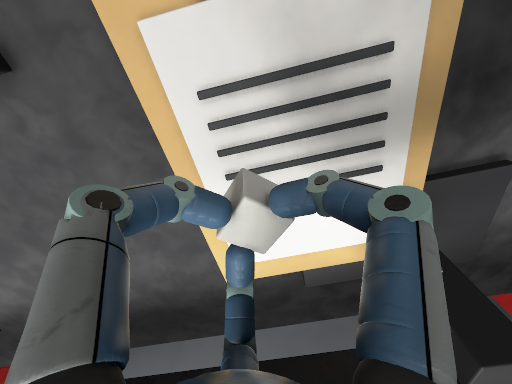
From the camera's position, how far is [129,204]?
0.075 meters

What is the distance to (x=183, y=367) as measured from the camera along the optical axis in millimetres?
1784

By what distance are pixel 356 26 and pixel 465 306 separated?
0.911ft

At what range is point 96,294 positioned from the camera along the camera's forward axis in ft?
0.162

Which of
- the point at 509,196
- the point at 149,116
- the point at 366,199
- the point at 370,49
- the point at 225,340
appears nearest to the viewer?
the point at 366,199

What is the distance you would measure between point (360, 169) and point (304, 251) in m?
0.145

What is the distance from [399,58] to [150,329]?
0.624 meters

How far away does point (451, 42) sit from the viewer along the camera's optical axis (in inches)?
7.68

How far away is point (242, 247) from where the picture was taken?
12.9 cm

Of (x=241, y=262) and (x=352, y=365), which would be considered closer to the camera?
(x=241, y=262)

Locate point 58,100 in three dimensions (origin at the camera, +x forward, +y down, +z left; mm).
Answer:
(230, -97, 210)

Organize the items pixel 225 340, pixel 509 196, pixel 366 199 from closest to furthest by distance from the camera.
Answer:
1. pixel 366 199
2. pixel 225 340
3. pixel 509 196

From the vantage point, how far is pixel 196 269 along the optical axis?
376 millimetres

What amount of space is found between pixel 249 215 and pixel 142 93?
17.9cm

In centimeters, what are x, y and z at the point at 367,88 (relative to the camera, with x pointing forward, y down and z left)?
(20.4, -9.8, -10.5)

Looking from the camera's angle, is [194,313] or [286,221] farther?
[194,313]

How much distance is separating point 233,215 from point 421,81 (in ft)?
0.762

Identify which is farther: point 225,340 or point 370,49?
point 370,49

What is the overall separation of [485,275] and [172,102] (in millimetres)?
602

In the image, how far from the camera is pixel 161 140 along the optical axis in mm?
235

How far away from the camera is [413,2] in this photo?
0.176 metres

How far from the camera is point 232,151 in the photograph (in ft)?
0.765

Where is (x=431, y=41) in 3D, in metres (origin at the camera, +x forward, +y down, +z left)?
(0.194, -0.135, -0.158)
